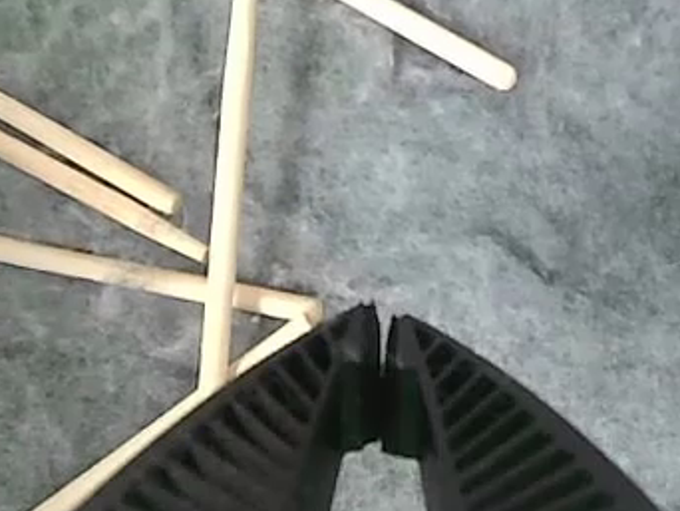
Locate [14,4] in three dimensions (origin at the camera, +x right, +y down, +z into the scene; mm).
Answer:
(-77, -60, 218)

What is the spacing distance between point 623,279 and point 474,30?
61 millimetres

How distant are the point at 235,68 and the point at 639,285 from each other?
100 millimetres

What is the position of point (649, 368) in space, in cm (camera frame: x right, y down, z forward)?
(6.4, 2.3, 18.4)

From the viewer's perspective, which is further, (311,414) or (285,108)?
(285,108)

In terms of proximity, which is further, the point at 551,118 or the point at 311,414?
the point at 551,118

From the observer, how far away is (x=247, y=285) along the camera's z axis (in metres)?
0.206

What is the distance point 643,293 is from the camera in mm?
183

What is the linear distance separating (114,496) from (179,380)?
0.388 ft

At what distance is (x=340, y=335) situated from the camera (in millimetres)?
128

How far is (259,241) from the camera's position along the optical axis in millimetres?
206

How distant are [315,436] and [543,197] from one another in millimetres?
96

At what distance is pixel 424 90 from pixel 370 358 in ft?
0.272

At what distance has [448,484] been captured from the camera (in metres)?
0.100

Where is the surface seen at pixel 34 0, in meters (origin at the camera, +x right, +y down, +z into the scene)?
(-0.072, -0.060, 0.217)

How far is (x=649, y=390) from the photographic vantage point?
184 millimetres

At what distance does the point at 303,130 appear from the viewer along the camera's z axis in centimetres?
20.1

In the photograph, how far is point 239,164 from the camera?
0.205 m

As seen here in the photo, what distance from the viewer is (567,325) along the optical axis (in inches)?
7.40

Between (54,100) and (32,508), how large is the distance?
96 millimetres
